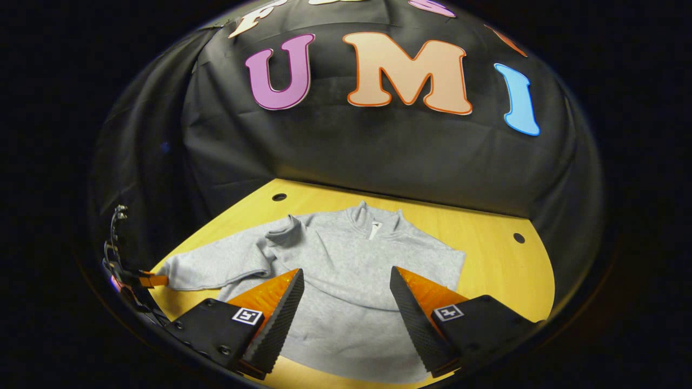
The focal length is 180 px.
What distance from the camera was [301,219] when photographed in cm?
44.6

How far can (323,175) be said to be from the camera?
0.583m

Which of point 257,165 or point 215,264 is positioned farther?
point 257,165

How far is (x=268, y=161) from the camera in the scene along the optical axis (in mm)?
612

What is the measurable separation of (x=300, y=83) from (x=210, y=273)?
0.632m

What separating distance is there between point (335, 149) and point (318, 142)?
0.063 m

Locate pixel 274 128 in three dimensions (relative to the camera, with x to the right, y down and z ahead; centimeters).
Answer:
(-24.8, -27.7, 51.6)

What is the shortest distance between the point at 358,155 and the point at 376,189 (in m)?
0.137

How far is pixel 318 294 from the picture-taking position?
260 millimetres

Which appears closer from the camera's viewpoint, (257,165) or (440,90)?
(440,90)

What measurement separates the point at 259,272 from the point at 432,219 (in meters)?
0.460

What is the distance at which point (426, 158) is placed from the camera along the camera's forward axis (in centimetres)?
44.8

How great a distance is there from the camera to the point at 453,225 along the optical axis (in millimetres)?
422

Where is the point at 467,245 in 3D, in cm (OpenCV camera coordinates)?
(30.7, 13.4, 34.8)

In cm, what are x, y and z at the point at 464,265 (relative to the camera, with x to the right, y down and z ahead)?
(26.5, 16.9, 29.8)

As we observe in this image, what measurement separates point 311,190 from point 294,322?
48.9 centimetres

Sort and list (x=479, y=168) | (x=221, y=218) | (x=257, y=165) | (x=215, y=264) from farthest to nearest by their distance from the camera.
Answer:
(x=257, y=165) > (x=221, y=218) > (x=479, y=168) > (x=215, y=264)

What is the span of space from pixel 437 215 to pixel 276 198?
0.532 m

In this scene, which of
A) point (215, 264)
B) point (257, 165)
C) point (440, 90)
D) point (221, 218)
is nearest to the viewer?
point (215, 264)

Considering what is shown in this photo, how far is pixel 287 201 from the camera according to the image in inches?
21.83

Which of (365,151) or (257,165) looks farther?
(257,165)

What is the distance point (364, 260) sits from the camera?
317mm

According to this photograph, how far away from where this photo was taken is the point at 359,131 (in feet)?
1.525
